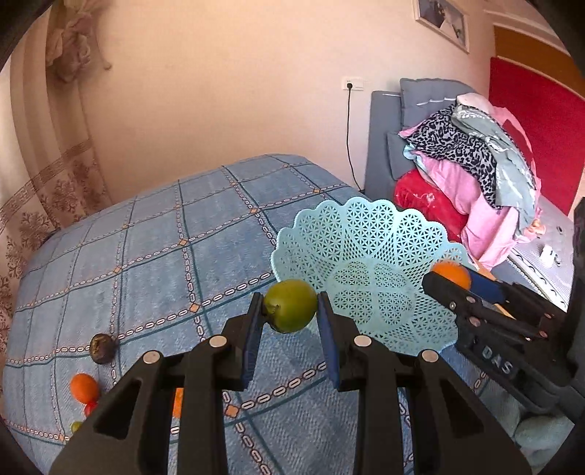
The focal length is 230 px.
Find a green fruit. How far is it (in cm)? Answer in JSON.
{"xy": [290, 305], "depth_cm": 10.7}
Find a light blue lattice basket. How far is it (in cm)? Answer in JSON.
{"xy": [365, 255], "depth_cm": 27.7}
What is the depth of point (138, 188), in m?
0.992
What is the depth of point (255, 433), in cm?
13.7
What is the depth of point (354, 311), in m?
0.215
